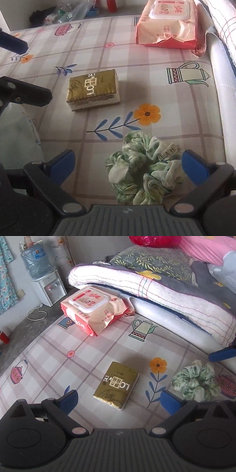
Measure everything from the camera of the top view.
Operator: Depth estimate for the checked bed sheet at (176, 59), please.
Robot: From the look of it, the checked bed sheet at (176, 59) is 31.5 cm from the camera.
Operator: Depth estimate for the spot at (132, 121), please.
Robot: From the look of it, the spot at (132, 121) is 25.7 cm from the camera.
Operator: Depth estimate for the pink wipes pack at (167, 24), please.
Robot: From the look of it, the pink wipes pack at (167, 24) is 30.3 cm from the camera.
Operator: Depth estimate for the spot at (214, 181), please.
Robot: From the look of it, the spot at (214, 181) is 7.1 cm from the camera.
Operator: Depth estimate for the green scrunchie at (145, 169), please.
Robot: From the look of it, the green scrunchie at (145, 169) is 18.8 cm from the camera.
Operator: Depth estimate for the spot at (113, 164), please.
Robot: From the look of it, the spot at (113, 164) is 19.4 cm from the camera.
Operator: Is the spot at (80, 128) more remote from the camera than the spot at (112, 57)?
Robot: No
